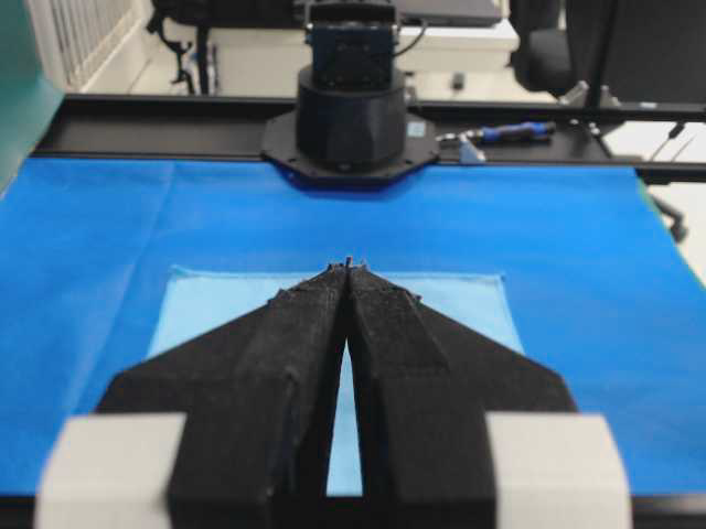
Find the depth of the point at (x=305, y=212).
About 72.8 cm
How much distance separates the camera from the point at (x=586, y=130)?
About 90.7 cm
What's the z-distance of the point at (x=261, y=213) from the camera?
About 72.4 cm
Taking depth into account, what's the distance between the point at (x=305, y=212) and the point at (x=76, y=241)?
About 22.5 cm
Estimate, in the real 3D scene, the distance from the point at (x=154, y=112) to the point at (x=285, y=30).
About 53.3 cm
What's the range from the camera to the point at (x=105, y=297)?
About 59.6 cm
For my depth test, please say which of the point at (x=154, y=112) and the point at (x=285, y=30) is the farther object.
The point at (x=285, y=30)
